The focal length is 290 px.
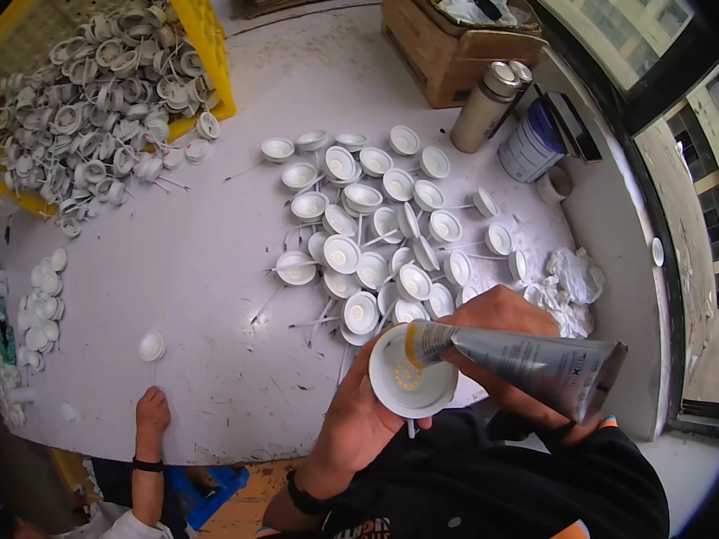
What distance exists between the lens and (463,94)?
1.892 ft

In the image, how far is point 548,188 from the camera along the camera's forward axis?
0.570m

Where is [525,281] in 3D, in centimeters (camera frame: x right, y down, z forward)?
(37.5, 2.8, 57.1)

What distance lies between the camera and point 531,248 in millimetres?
591

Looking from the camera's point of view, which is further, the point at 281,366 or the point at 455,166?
the point at 455,166

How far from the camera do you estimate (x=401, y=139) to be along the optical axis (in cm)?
58.3

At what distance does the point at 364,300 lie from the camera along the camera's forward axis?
497 mm

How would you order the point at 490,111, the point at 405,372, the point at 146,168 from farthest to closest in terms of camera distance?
the point at 146,168 → the point at 490,111 → the point at 405,372

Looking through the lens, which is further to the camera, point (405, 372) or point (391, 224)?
point (391, 224)

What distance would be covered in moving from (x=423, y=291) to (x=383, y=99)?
19.11 inches

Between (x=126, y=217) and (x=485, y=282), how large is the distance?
2.852 ft

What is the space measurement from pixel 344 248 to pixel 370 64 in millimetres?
550

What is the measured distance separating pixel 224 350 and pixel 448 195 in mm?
570

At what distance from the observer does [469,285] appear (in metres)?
0.529

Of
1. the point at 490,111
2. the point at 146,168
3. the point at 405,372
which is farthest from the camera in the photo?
the point at 146,168

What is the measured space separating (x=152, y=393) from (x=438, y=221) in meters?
0.693

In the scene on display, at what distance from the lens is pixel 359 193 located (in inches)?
20.98

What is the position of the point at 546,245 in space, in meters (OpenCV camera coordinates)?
(0.463, -0.056, 0.600)

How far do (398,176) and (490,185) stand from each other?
0.755 feet

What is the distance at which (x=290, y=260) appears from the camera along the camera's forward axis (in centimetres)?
51.6

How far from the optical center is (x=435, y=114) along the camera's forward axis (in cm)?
63.1

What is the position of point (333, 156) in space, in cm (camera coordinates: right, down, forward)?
(-4.8, -22.3, 53.8)
